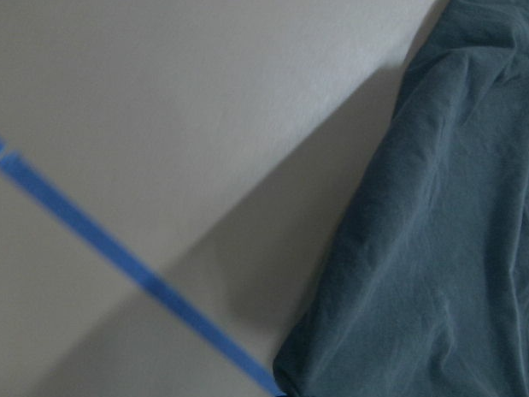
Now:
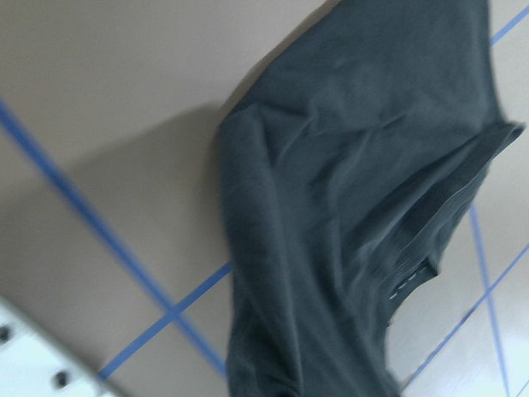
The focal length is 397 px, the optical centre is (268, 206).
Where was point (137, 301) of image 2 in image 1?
out of view
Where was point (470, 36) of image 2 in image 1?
out of view
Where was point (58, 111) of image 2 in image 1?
[121, 217]
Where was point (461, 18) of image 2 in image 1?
out of view
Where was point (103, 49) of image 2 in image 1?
[170, 117]
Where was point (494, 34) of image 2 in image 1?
out of view
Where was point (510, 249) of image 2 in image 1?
out of view
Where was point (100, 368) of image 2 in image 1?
out of view
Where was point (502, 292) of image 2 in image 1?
out of view
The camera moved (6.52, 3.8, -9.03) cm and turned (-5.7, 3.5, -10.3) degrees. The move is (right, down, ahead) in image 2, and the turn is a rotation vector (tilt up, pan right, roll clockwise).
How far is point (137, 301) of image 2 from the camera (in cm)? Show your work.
Match in image 1: out of view, so can't triangulate
Depth ≈ 33.5 cm
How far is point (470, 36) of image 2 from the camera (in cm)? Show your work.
Match in image 1: out of view, so can't triangulate
Depth ≈ 45.7 cm
